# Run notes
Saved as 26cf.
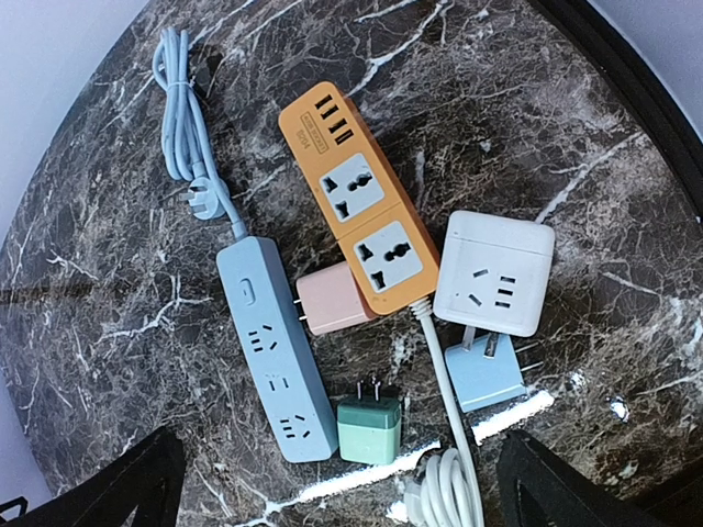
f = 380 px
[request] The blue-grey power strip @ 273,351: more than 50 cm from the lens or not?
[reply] No.
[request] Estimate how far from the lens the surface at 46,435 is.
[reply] Roughly 51.3 cm.
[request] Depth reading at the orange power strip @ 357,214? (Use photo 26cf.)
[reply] Roughly 23.2 cm.
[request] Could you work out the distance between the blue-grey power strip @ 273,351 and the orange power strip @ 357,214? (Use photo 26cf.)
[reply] Roughly 11.5 cm.
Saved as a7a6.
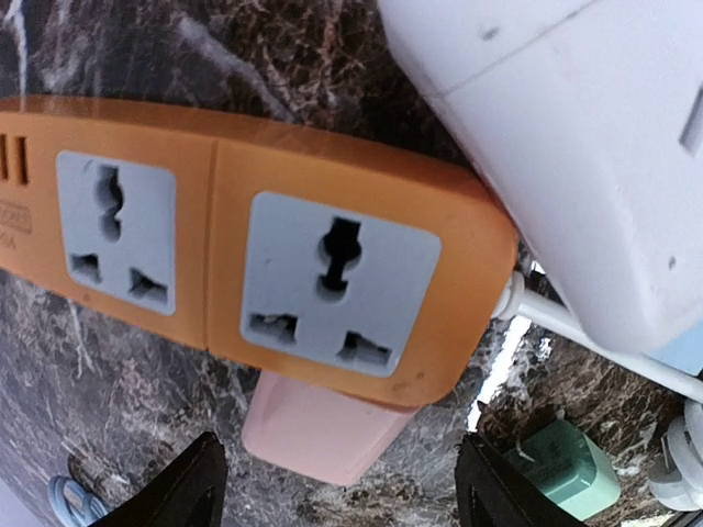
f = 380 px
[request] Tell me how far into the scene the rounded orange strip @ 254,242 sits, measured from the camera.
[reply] Roughly 6.8 cm.
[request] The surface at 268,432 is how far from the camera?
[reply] Roughly 9.7 cm.
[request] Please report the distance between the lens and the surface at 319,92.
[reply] Roughly 8.3 cm.
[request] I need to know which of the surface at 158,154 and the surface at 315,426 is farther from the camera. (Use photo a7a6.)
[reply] The surface at 315,426.
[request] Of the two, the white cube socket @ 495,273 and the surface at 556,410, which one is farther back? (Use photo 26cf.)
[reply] The surface at 556,410.
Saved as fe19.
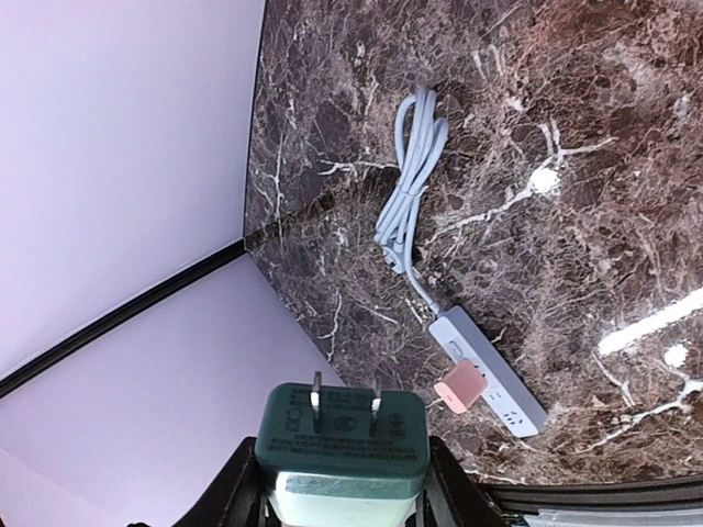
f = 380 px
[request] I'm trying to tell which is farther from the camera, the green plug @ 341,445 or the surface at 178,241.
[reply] The surface at 178,241.
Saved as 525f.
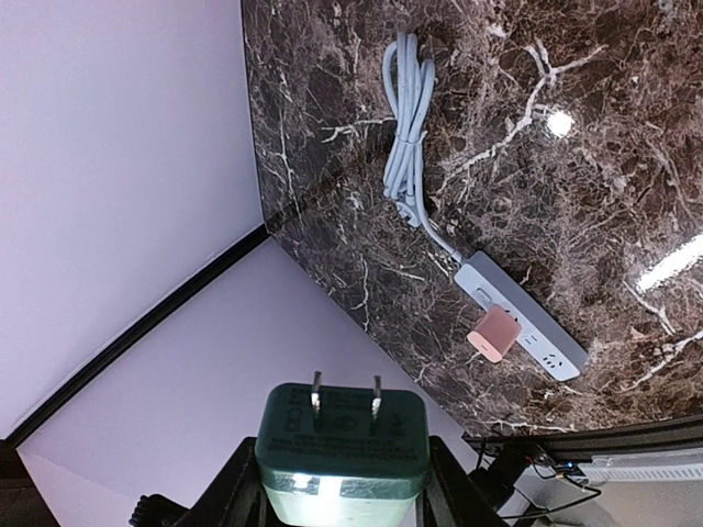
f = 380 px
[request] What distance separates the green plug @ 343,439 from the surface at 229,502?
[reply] Roughly 3.0 cm.
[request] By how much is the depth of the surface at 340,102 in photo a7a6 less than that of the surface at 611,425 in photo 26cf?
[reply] 11.3 cm.
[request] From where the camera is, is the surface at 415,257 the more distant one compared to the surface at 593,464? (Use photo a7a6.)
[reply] No.
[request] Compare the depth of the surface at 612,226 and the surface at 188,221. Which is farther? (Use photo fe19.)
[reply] The surface at 188,221.
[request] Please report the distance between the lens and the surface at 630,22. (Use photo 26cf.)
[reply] Roughly 17.8 cm.
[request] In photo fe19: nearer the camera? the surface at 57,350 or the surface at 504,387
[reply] The surface at 504,387.
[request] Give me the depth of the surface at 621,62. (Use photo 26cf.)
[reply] Roughly 18.5 cm.
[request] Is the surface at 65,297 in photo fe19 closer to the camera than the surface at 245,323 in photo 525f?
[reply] Yes.
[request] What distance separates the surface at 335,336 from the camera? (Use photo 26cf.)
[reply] Roughly 27.3 cm.
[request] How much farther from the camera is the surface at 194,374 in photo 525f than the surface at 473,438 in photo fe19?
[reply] 31.9 cm.
